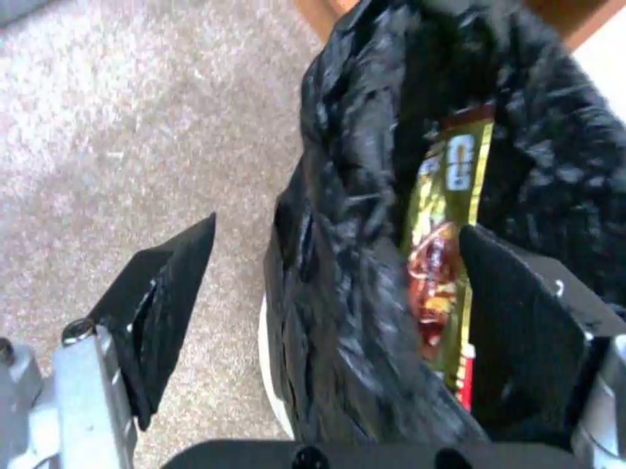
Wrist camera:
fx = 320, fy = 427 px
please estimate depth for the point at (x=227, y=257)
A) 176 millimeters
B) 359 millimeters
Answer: B) 359 millimeters
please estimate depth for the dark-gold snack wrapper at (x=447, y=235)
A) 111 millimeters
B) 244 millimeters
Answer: B) 244 millimeters
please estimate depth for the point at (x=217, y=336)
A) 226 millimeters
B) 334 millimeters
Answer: B) 334 millimeters
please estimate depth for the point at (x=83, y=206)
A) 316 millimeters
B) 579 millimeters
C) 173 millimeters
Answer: A) 316 millimeters
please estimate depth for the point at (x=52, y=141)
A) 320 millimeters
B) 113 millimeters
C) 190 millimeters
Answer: A) 320 millimeters
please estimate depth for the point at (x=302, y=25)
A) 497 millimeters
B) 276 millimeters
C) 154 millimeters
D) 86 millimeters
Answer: A) 497 millimeters
